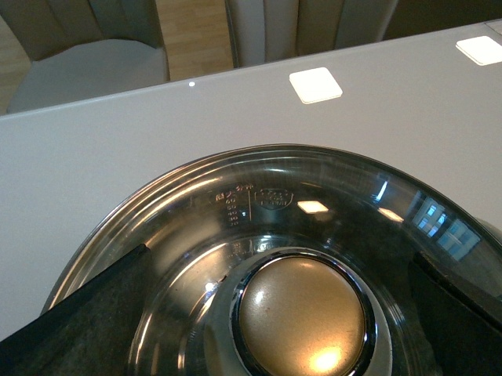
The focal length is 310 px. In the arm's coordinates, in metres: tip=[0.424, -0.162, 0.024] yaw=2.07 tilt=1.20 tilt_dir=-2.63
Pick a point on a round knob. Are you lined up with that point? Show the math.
Round knob: pixel (302, 317)
Where the gripper would land, going straight down: (277, 261)
Offset right in the picture ≈ 0.007 m
Offset up in the picture ≈ -0.018 m
Picture right, in the arm's axes = (cos(yaw), sin(yaw)) = (cos(2.07), sin(2.07)) = (-0.479, 0.878)
Picture up, in the arm's axes = (-sin(yaw), cos(yaw)) = (-0.878, -0.479)
Move = offset right × picture right + offset up × picture up = 0.007 × (-0.479, 0.878) + (-0.018) × (-0.878, -0.479) = (0.012, 0.015) m
Target = tip + move = (0.424, -0.162) + (0.012, 0.015) = (0.436, -0.147) m
Length of the move = √(0.012² + 0.015²) = 0.019 m
Lined up (within 0.02 m)? 0.019 < 0.02, so yes
